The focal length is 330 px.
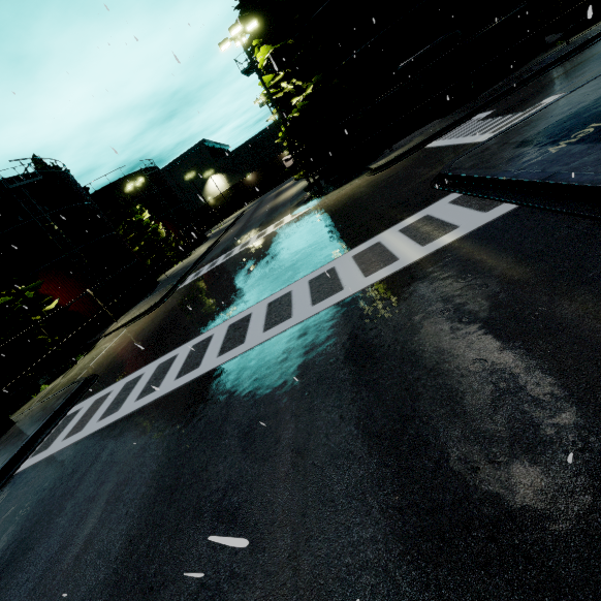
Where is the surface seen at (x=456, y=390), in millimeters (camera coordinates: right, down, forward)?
(1754, 1024, 3749)

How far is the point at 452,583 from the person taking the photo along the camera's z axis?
92.5 inches

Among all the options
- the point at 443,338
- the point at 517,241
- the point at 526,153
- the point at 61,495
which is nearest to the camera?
the point at 443,338

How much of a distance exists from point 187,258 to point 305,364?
37231mm

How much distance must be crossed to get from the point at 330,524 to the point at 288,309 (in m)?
5.77

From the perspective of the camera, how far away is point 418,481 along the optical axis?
3.10 meters

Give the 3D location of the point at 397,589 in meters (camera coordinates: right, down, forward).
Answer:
(0.74, 2.22, 2.48)

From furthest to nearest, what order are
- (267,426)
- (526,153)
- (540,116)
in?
(540,116) > (526,153) > (267,426)

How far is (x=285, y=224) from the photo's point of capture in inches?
828

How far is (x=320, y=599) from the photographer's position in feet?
8.77

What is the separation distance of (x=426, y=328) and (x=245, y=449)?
127 inches

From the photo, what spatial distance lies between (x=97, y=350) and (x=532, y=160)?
70.1ft

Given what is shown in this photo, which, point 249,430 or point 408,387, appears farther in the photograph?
point 249,430

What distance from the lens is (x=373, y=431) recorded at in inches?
152

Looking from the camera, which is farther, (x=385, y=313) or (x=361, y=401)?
(x=385, y=313)

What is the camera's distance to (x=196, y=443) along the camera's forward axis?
18.3ft

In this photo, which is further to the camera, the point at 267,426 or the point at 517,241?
the point at 517,241

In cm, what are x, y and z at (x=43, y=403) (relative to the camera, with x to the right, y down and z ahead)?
(-1111, 445, 1377)

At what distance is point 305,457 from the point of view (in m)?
4.05

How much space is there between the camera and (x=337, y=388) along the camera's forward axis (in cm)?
486

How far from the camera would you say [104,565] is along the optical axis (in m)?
4.26

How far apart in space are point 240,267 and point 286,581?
15023 millimetres

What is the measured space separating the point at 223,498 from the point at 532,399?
12.3 ft
